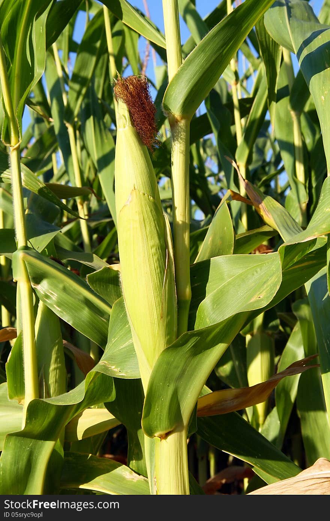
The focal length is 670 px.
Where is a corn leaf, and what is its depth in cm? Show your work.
Position in the image: (206, 341)
Edges: (145, 432), (270, 255)
Size in the image = √((270 - 145)² + (432 - 255)²) = 217 px
Physical size ≈ 18.8 cm
Distance from the camera = focal length × physical size / size in the image = 670 × 18.8 / 217 = 58.0 cm
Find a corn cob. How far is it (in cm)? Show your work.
Position in the image: (143, 235)
Edges: (128, 79), (146, 389)
Size in the image = √((146 - 128)² + (389 - 79)²) = 311 px
Physical size ≈ 27.2 cm
Distance from the camera = focal length × physical size / size in the image = 670 × 27.2 / 311 = 58.6 cm
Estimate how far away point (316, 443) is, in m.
0.815
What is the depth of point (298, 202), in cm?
90.7
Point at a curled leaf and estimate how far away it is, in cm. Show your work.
Position in the image: (247, 393)
Edges: (197, 414), (318, 364)
Size in the image = √((318 - 197)² + (414 - 364)²) = 131 px
Physical size ≈ 13.1 cm
Distance from the camera = focal length × physical size / size in the image = 670 × 13.1 / 131 = 67.0 cm
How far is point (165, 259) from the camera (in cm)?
59.1
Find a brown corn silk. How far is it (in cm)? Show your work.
Position in the image: (138, 106)
Edges: (127, 77), (152, 149)
Size in the image = √((152 - 127)² + (149 - 77)²) = 76 px
Physical size ≈ 7.0 cm
Distance from the camera = focal length × physical size / size in the image = 670 × 7.0 / 76 = 61.7 cm
